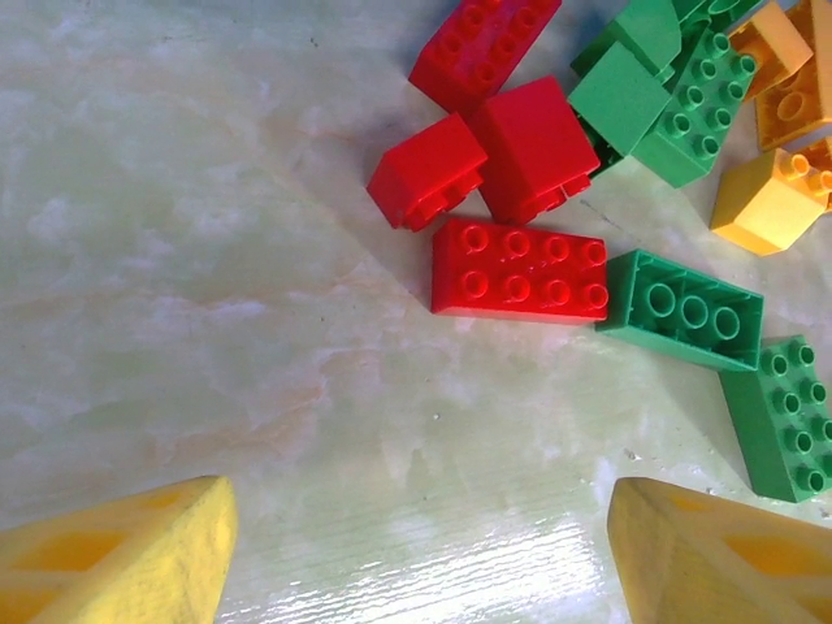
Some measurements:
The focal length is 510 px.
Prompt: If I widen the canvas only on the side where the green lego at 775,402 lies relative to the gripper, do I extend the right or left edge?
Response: right

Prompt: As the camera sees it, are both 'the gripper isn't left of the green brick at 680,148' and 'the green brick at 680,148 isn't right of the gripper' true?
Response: no

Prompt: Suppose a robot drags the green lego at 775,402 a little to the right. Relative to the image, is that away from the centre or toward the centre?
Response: away from the centre

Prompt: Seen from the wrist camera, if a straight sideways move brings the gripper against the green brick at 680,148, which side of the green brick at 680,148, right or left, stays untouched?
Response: right

